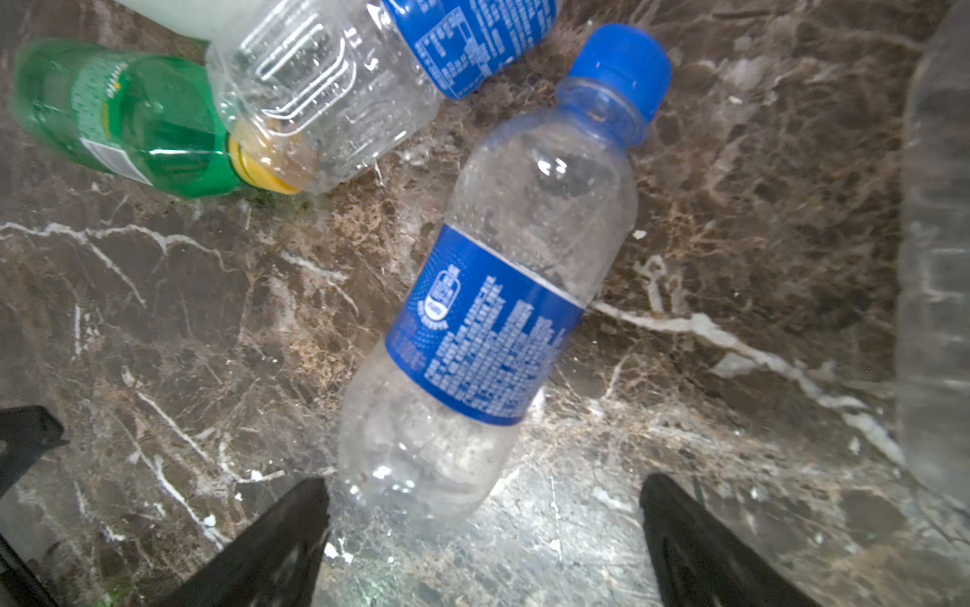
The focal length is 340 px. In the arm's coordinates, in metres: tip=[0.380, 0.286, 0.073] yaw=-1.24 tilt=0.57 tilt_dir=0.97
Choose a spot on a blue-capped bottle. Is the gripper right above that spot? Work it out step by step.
Blue-capped bottle: pixel (500, 276)
Where the gripper would land: (528, 421)
Offset right in the picture ≈ 0.006 m (as if seen from straight overhead; perspective puts the point's pixel left of the landing spot)
Offset up in the picture ≈ 0.056 m
Picture right, in the arm's axes = (cos(yaw), sin(yaw)) = (cos(-1.24), sin(-1.24)) = (0.325, -0.946)
Picture up, in the arm's axes = (-sin(yaw), cos(yaw)) = (0.946, 0.325)
Move = offset right × picture right + offset up × picture up = 0.006 × (0.325, -0.946) + 0.056 × (0.946, 0.325) = (0.055, 0.013) m
New position = tip + move = (0.380, 0.286) + (0.055, 0.013) = (0.435, 0.299) m
Distance to move = √(0.055² + 0.013²) = 0.057 m
Lined up (within 0.02 m)? 0.057 ≥ 0.02, so no
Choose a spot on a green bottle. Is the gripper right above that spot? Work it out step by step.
Green bottle: pixel (116, 108)
Where the gripper would land: (528, 421)
Offset right in the picture ≈ -0.164 m
Offset up in the picture ≈ 0.126 m
Picture right, in the arm's axes = (cos(yaw), sin(yaw)) = (cos(-1.24), sin(-1.24)) = (0.325, -0.946)
Picture up, in the arm's axes = (-sin(yaw), cos(yaw)) = (0.946, 0.325)
Move = offset right × picture right + offset up × picture up = -0.164 × (0.325, -0.946) + 0.126 × (0.946, 0.325) = (0.066, 0.196) m
New position = tip + move = (0.380, 0.286) + (0.066, 0.196) = (0.446, 0.482) m
Distance to move = √(0.066² + 0.196²) = 0.207 m
Lined up (within 0.02 m)? 0.207 ≥ 0.02, so no
